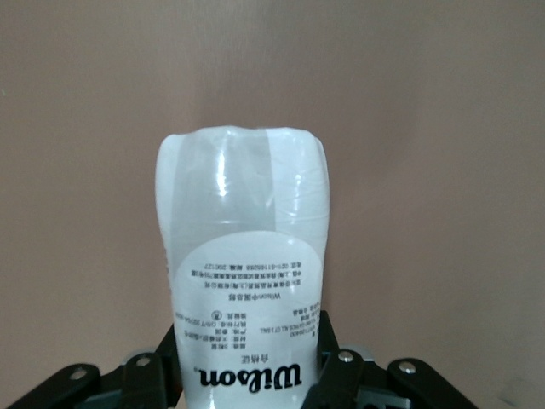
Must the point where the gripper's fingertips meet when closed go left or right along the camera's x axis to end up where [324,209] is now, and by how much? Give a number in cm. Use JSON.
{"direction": "right", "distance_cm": 3.1}

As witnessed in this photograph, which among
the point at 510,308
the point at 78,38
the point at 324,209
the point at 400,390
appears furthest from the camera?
the point at 510,308

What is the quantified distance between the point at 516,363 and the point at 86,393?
1.010 ft

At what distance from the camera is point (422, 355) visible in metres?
0.260

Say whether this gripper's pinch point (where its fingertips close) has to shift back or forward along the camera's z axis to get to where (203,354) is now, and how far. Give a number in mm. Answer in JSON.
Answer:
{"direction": "back", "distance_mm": 46}

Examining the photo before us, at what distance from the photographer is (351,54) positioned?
217 mm

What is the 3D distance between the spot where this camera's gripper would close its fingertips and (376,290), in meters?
0.123

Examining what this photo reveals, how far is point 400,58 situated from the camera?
0.713 ft

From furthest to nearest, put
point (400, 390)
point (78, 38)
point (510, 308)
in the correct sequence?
point (510, 308) > point (78, 38) > point (400, 390)

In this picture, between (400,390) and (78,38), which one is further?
(78,38)

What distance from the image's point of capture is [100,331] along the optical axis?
0.835ft

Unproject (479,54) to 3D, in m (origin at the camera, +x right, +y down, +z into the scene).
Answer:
(0.136, -0.100, 0.217)

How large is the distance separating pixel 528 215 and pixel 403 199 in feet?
0.312

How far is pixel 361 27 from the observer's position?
0.213 meters

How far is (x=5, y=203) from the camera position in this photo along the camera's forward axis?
23.4cm

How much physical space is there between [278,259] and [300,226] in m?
0.015

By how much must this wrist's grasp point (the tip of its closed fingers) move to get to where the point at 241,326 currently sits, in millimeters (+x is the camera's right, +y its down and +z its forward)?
(-1, -17, -46)

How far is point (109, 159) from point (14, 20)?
0.103 metres

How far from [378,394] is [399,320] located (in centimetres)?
16.7

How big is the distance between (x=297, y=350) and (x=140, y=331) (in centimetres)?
17.8

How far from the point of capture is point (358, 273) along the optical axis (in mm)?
246

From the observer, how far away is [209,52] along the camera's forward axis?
216 millimetres

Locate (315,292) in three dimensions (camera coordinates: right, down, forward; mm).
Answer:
(16, 34, 130)

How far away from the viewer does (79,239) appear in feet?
0.785

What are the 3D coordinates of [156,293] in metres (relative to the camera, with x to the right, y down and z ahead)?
(-0.089, 0.066, 0.248)
